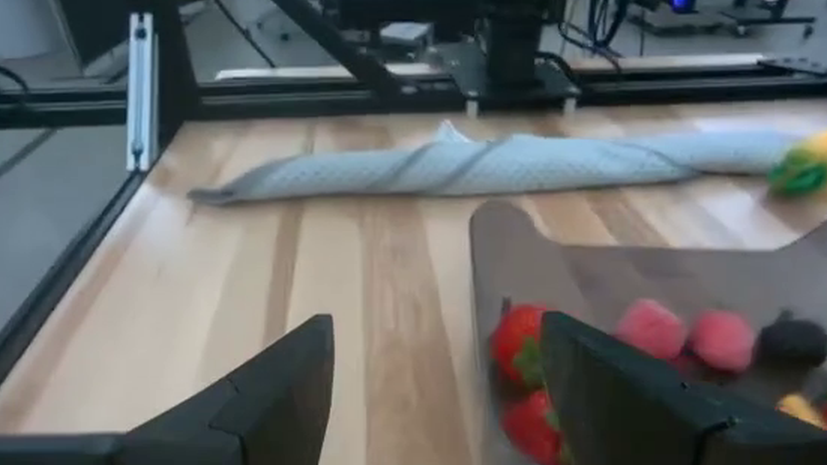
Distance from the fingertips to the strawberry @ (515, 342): 12.0 cm.
